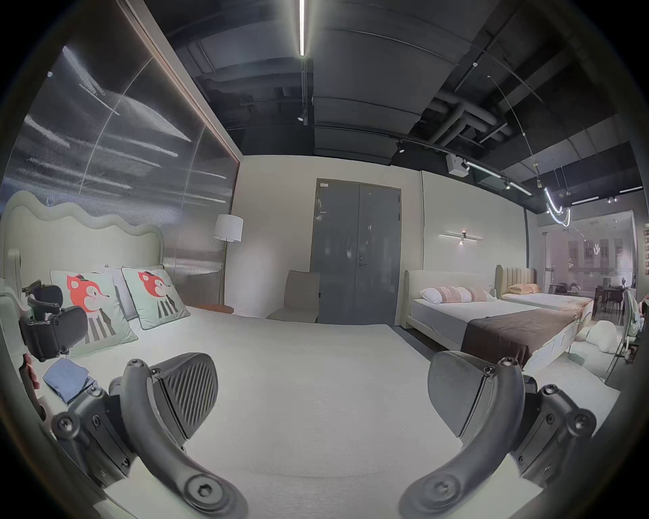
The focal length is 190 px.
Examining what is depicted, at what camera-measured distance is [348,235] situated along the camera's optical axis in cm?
296.9

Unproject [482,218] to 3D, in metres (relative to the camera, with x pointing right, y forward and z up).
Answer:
(3.327, 3.093, 0.891)

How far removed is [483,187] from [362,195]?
3.036 metres

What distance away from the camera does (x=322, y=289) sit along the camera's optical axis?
2.921 meters

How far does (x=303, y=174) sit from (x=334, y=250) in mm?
1355

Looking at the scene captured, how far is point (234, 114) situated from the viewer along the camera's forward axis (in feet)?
9.112

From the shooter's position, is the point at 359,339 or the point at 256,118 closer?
the point at 359,339

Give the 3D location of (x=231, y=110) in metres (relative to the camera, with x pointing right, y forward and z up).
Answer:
(-1.794, 2.655, 2.879)

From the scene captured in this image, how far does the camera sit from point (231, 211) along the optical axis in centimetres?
284.8

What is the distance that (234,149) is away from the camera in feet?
8.289

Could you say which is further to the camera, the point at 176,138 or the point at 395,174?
the point at 395,174

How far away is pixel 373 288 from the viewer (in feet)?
9.775

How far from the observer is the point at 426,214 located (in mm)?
3016

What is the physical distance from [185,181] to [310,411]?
2303 millimetres

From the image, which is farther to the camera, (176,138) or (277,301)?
(277,301)

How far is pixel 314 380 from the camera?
61.1 centimetres

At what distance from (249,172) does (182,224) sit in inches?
65.04

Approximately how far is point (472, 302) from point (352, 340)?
96.84 inches

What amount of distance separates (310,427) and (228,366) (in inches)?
16.60

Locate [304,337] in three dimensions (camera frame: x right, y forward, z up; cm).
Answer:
(-11.8, 104.5, -44.3)

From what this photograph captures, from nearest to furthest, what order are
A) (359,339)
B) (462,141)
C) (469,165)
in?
1. (359,339)
2. (469,165)
3. (462,141)

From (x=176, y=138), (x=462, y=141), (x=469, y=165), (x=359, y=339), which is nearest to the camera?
(x=359, y=339)

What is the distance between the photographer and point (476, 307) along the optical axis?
6.422 feet
